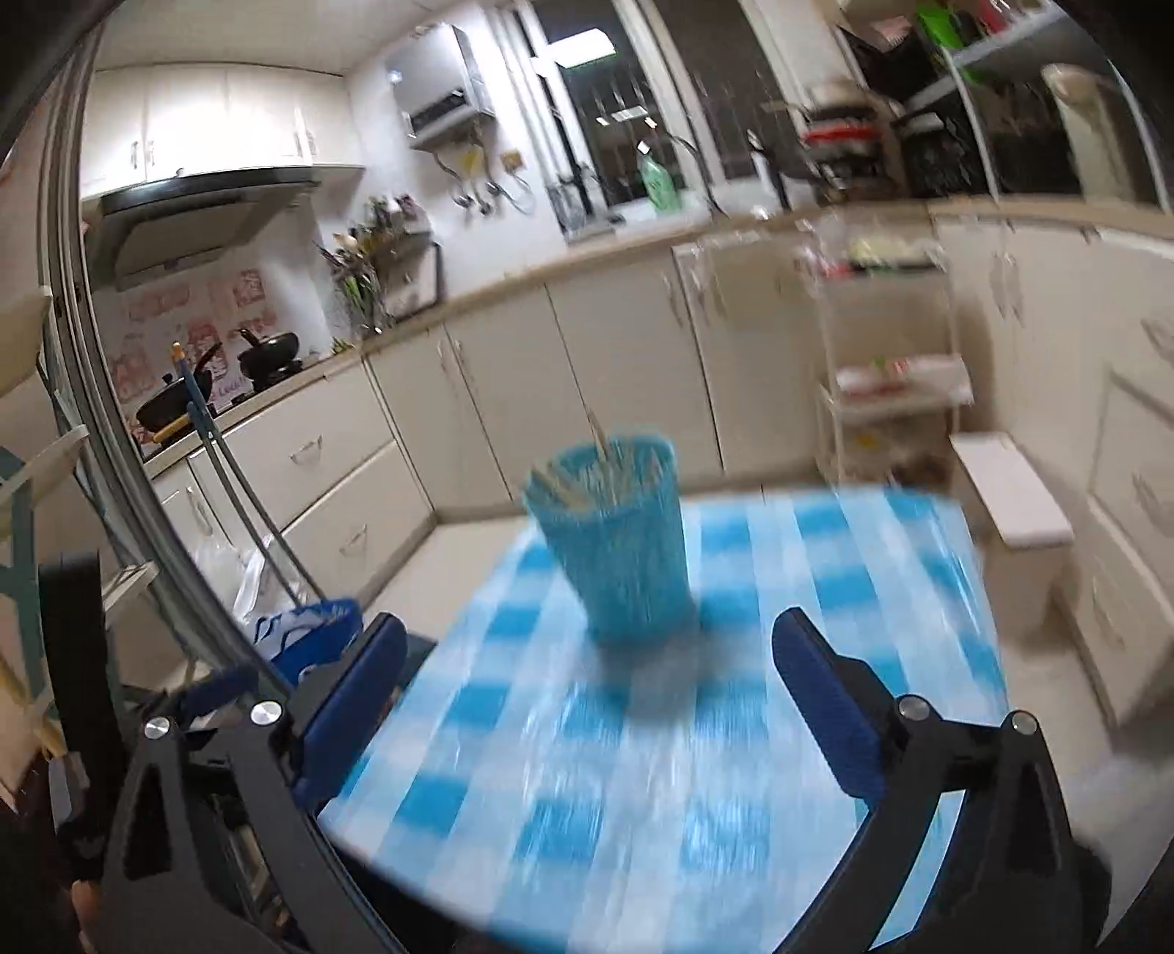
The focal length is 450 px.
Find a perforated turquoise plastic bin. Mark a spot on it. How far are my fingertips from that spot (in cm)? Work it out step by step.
Where the fingertips would meet: at (594, 616), depth ≈ 12.9 cm
Perforated turquoise plastic bin: at (621, 558), depth ≈ 33.5 cm
Ahead = object depth - fingertip depth = 33.5 - 12.9 = 20.6 cm
Right of the fingertips ≈ 2.2 cm
Down from the fingertips ≈ 1.3 cm
Straight-line distance = √(ahead² + right² + down²) = √(20.6² + 2.2² + 1.3²) = 20.8 cm
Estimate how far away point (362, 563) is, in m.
1.35
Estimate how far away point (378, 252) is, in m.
1.61
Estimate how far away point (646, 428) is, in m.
1.32
